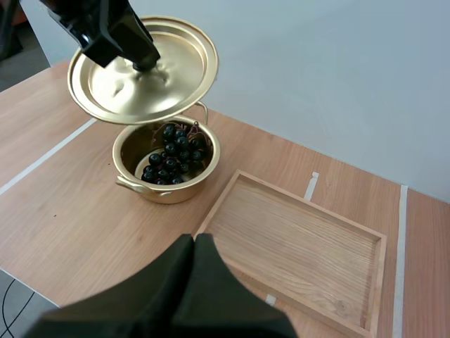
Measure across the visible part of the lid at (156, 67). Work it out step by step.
Actual size ≈ 16.9 cm
Edge pixels: (79, 105), (211, 41)
Size in the image = √((211 − 79)² + (105 − 41)²) = 147 px
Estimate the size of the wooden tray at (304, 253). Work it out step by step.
Actual size ≈ 25.9 cm
Edge pixels: (214, 205), (380, 293)
Size in the image = √((380 − 214)² + (293 − 205)²) = 188 px
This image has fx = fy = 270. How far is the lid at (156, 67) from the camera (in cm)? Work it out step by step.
Depth = focal length × actual size ÷ size in the image = 270 × 16.9 ÷ 147 = 31.0 cm
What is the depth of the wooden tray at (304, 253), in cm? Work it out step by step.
Depth = focal length × actual size ÷ size in the image = 270 × 25.9 ÷ 188 = 37.2 cm
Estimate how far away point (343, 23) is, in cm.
38.3
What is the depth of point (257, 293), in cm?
36.7
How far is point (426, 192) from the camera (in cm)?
50.9
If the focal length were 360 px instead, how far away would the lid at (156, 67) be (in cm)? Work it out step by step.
Depth = focal length × actual size ÷ size in the image = 360 × 16.9 ÷ 147 = 41.4 cm
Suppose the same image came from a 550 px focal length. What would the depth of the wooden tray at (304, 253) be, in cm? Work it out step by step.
Depth = focal length × actual size ÷ size in the image = 550 × 25.9 ÷ 188 = 75.8 cm
